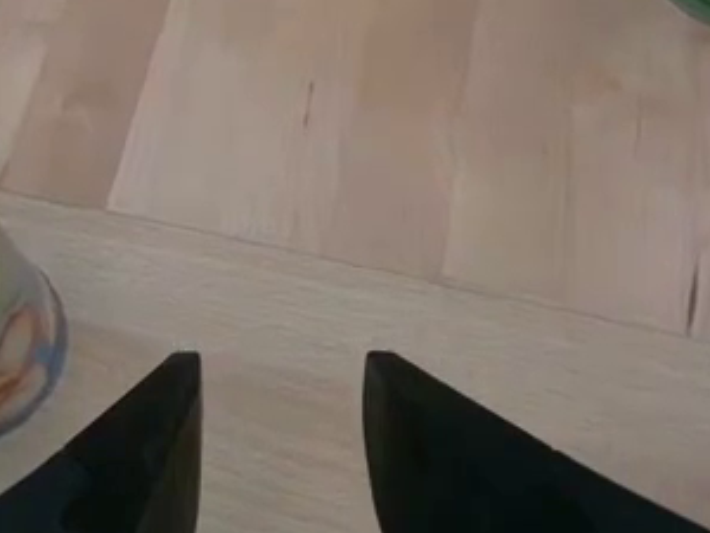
Comparing how far pixel (159,349) and pixel (313,176) are from the camera, the nearer is pixel (159,349).
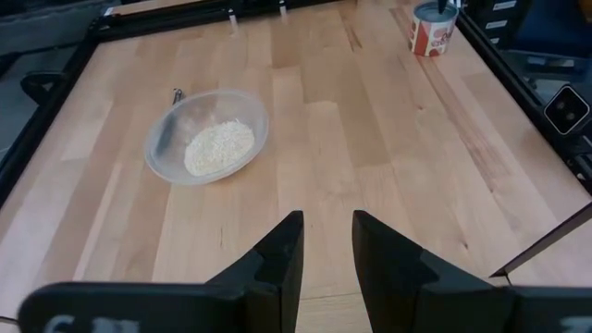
Comparing how far pixel (556,130) and pixel (77,122) are from the camera, the nearer is pixel (556,130).
